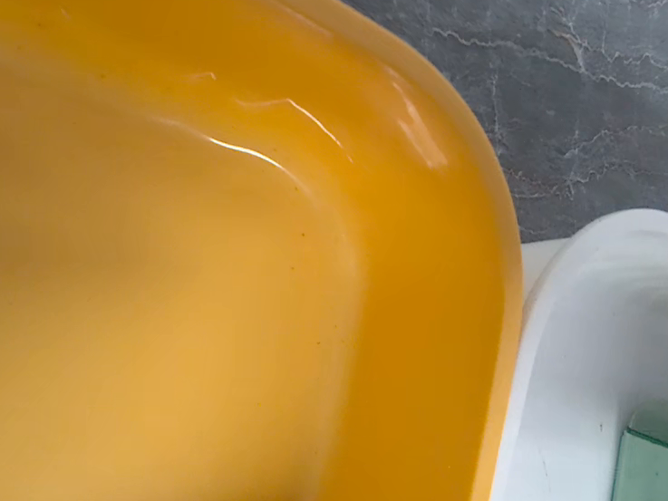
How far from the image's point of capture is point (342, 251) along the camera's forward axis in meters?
0.180

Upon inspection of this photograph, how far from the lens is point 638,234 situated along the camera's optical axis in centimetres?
15.5

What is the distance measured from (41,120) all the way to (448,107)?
89 millimetres

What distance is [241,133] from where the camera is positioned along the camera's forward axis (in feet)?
0.548

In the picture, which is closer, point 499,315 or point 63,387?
point 499,315

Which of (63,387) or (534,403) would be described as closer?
(63,387)

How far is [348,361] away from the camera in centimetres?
17.8

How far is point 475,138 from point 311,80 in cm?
3.8

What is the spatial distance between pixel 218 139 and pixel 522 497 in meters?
0.156

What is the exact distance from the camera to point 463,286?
0.462 ft

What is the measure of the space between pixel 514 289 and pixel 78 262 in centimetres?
10.0

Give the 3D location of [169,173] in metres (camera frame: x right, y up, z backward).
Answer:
(-0.038, 0.017, -0.162)

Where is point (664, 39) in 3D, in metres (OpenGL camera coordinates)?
(0.145, 0.087, -0.247)

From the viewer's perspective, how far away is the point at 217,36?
0.444 ft

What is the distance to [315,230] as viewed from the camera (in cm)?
17.8

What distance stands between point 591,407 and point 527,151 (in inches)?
3.92

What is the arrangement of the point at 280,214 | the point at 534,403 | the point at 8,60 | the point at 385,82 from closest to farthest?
the point at 385,82, the point at 8,60, the point at 280,214, the point at 534,403

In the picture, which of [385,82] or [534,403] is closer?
[385,82]

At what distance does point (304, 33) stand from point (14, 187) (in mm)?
72

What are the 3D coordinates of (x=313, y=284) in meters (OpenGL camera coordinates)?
(-0.004, -0.009, -0.178)

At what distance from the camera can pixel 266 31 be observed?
0.417 ft

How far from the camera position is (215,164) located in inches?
6.55

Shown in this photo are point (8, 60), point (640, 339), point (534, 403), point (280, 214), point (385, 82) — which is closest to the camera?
point (385, 82)
